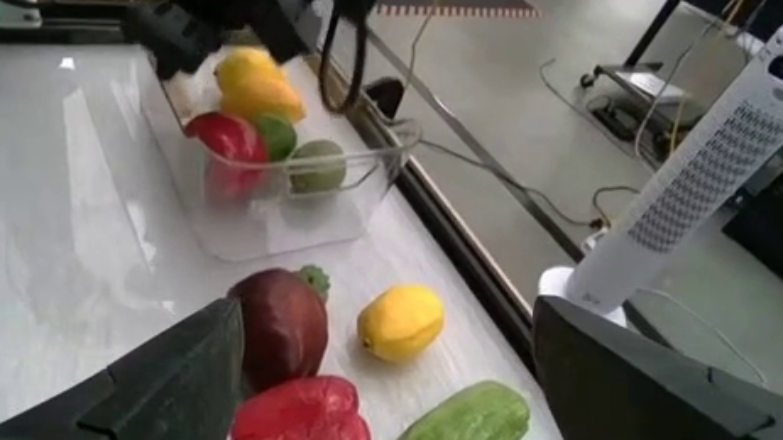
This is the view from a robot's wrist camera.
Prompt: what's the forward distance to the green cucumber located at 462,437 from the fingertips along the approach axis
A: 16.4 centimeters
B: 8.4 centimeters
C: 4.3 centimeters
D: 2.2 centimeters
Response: A

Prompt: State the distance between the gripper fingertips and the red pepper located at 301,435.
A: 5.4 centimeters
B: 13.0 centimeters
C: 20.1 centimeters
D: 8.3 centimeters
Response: C

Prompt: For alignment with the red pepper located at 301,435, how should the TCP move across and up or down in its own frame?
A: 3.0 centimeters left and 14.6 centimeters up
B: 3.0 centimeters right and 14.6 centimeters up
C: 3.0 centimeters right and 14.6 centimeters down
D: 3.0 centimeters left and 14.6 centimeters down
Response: D

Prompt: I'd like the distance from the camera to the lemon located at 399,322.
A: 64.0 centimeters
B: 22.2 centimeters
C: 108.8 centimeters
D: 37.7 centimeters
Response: D

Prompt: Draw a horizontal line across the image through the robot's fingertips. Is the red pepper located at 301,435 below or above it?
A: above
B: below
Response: B

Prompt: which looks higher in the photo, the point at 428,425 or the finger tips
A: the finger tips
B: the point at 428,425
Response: A

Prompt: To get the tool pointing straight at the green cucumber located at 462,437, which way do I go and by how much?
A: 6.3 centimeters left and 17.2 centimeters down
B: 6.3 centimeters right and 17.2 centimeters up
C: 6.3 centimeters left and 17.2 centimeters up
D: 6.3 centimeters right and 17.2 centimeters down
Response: D

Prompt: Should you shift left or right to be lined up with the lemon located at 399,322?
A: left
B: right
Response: B

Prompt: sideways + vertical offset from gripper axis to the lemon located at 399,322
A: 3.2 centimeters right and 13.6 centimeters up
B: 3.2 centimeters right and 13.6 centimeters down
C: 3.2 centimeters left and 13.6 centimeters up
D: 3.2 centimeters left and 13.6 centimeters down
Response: B

